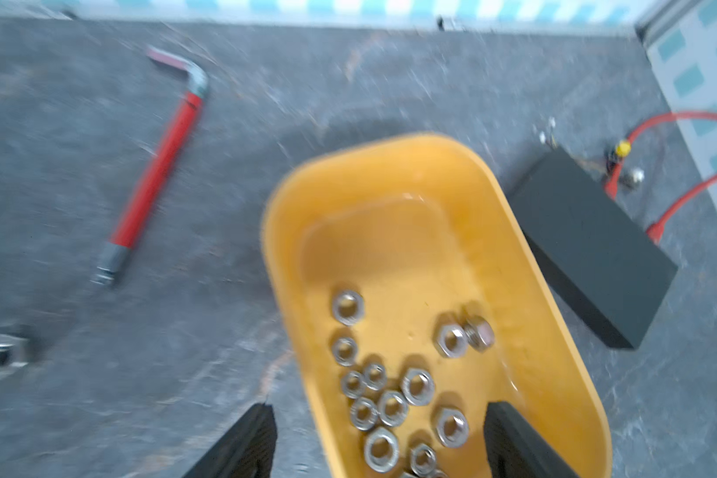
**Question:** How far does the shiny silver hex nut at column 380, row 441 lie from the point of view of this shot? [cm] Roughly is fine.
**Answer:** 21cm

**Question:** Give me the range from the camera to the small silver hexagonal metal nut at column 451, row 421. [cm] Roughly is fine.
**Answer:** 23cm

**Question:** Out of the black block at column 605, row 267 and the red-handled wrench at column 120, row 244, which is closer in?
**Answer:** the red-handled wrench

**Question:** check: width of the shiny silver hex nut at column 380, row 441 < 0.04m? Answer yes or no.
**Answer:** yes

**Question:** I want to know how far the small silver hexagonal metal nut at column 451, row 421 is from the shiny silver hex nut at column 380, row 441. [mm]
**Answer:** 56mm

